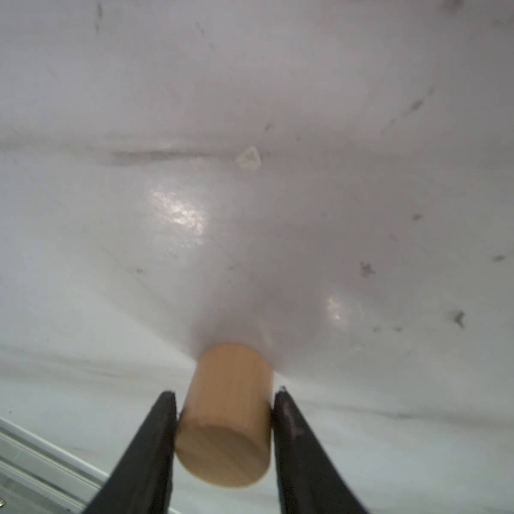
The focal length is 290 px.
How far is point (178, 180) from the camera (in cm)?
8.4
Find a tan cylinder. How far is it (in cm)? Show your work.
Location: (222, 434)
Edge pixels: (181, 414), (270, 416)
Apparent span = √((270 - 181)² + (416 - 414)²) = 89 px
True span ≈ 2.7 cm
Depth = focal length × true span / apparent span = 290 × 2.7 / 89 = 8.8 cm
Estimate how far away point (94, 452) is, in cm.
15.0
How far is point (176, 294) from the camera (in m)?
0.100
